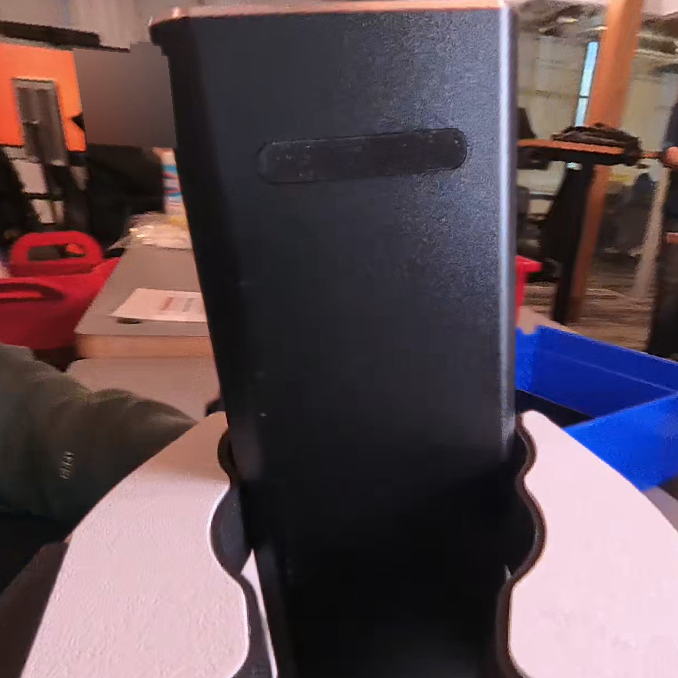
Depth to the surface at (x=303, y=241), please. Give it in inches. 3.6 in from the camera.
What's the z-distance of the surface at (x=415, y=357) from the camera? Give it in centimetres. 9.6 cm.
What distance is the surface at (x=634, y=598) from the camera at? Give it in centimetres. I'd estimate 7.4 cm.
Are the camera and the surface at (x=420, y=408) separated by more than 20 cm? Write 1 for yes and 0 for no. 0
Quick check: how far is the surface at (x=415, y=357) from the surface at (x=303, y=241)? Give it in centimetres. 2.4 cm
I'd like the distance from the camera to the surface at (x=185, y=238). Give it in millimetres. Close to 1650 mm.
